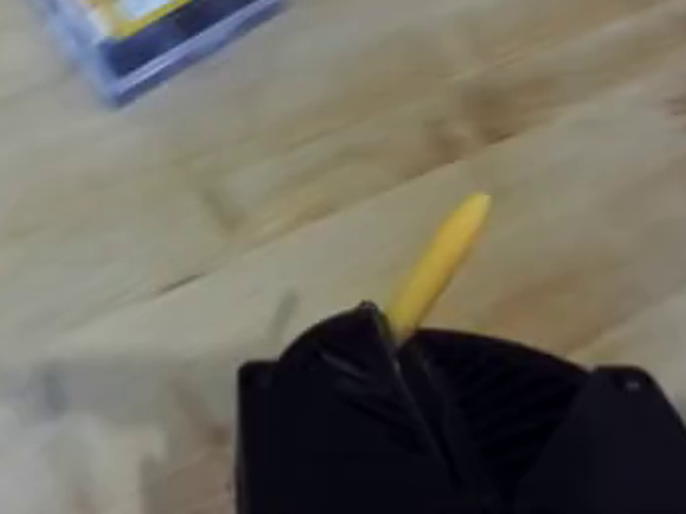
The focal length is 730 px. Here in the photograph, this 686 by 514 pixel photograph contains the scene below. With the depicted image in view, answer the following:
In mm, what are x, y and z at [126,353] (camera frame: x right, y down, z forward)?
(-116, 52, 376)

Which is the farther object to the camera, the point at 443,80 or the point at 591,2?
the point at 591,2

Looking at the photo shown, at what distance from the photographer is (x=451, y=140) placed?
478 millimetres

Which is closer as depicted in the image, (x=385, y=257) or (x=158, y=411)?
(x=158, y=411)

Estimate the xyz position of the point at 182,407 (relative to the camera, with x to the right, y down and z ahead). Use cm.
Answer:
(-8.6, 8.1, 37.9)

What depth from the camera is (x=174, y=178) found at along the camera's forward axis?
410 millimetres

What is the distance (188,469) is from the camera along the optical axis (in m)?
0.371

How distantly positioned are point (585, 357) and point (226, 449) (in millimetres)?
228

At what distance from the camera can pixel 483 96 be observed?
1.622 feet

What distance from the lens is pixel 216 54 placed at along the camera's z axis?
0.438 meters

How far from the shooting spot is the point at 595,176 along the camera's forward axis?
507 millimetres

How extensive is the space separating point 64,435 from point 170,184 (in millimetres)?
151

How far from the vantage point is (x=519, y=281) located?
0.468m

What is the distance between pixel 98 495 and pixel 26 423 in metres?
0.052

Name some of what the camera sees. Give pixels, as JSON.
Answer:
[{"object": "yellow pen", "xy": [439, 263]}]

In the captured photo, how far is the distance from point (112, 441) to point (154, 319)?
6.8 centimetres

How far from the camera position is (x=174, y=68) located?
411 millimetres

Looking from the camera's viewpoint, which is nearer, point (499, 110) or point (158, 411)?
point (158, 411)
